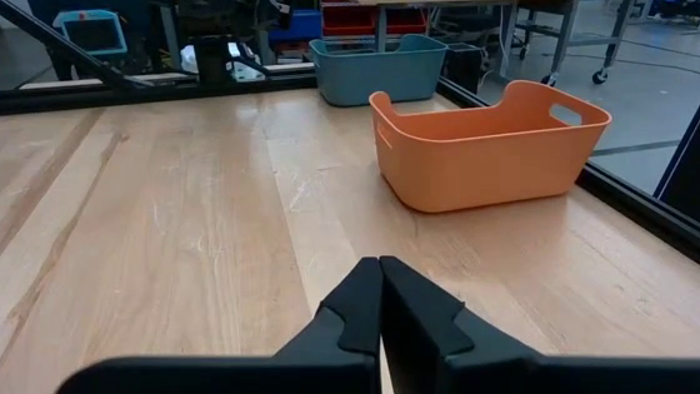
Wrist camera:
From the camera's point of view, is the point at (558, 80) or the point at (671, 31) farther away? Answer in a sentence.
It's the point at (671, 31).

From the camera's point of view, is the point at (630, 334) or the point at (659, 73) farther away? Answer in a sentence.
It's the point at (659, 73).

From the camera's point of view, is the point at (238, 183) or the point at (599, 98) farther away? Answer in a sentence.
It's the point at (599, 98).

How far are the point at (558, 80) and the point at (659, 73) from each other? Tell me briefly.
About 1.12 meters, straight-line.

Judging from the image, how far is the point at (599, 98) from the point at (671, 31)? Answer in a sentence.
I'd say 3.35 meters.

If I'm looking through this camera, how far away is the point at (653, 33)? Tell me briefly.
Approximately 5.33 meters.

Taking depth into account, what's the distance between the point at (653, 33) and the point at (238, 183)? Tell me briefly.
Around 6.74 meters.

